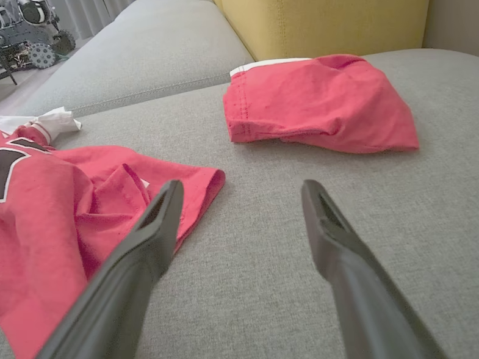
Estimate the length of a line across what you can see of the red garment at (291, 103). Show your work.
Real span ≈ 15.3 cm
Opposite edges: (223, 103), (404, 103)
Apparent span = 404 - 223 = 181 px
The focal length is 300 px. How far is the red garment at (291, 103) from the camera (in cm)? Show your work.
Depth = focal length · real span / apparent span = 300 · 15.3 / 181 = 25.4 cm
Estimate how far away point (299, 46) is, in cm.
55.6
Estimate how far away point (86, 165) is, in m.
0.279
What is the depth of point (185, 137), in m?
0.312
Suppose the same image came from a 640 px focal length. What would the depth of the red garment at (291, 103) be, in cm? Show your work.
Depth = focal length · real span / apparent span = 640 · 15.3 / 181 = 54.1 cm
